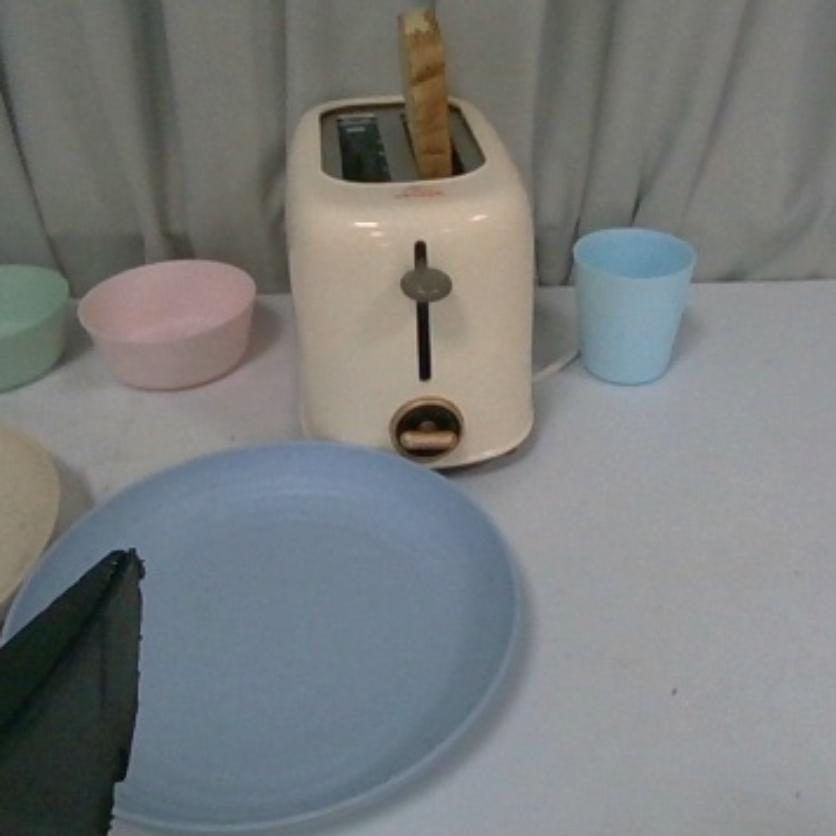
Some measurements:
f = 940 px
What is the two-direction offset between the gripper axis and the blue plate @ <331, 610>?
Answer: 5 cm left, 26 cm down
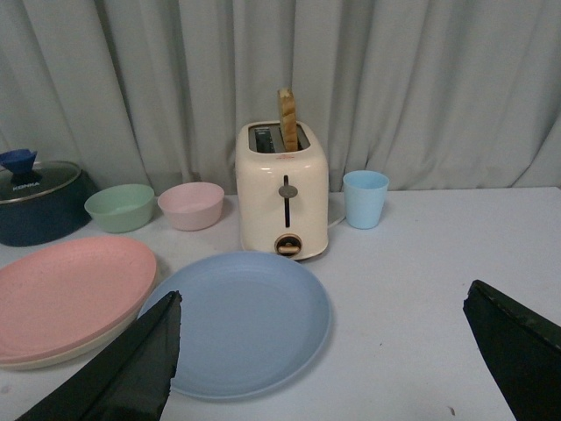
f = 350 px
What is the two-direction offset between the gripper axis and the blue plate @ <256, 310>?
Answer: 4 cm left, 26 cm down
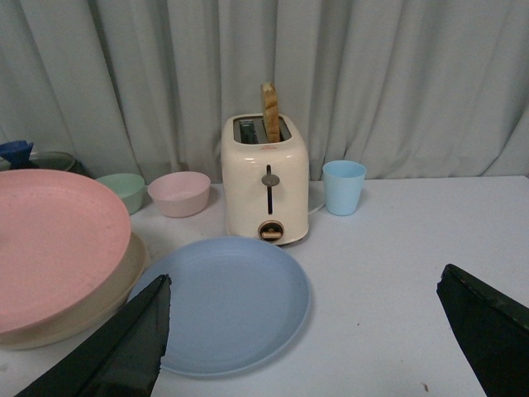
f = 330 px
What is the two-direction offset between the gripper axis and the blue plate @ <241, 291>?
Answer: 4 cm left, 26 cm down
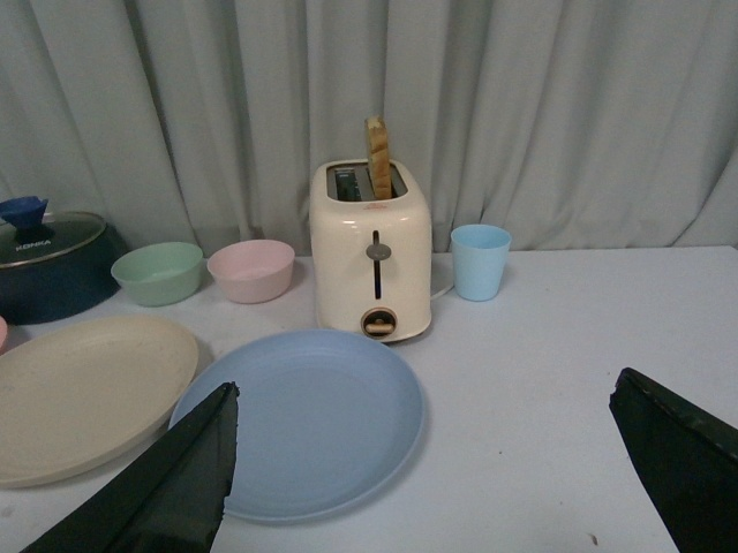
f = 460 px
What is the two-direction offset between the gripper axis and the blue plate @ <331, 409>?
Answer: 5 cm left, 26 cm down
